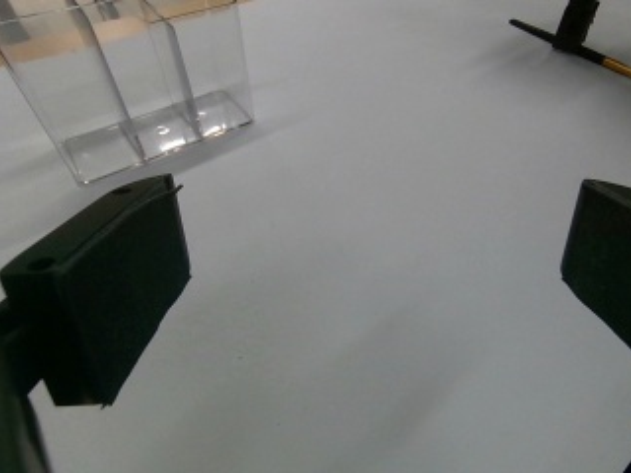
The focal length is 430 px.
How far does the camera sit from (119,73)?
9.95 inches

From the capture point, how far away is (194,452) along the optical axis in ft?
0.574

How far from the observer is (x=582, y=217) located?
0.275 feet

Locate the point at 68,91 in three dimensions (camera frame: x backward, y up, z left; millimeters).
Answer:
(-246, 80, 135)

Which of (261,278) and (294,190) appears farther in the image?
(294,190)

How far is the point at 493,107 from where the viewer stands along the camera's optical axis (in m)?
0.333

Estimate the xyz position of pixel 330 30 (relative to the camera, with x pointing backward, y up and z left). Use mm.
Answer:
(-430, 207, -15)

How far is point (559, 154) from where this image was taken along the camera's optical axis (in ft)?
0.959

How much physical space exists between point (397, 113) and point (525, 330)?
0.195m

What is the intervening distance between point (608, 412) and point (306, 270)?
0.510 feet

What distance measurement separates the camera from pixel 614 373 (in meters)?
0.187

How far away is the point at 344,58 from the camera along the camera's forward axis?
0.390m

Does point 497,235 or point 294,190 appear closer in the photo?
point 497,235

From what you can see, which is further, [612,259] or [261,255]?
[261,255]

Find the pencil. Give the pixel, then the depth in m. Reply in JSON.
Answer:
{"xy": [614, 66], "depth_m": 0.362}

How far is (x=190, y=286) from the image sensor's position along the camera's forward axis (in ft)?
0.749

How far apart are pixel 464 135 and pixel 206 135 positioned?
0.188 m

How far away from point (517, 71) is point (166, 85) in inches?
11.58
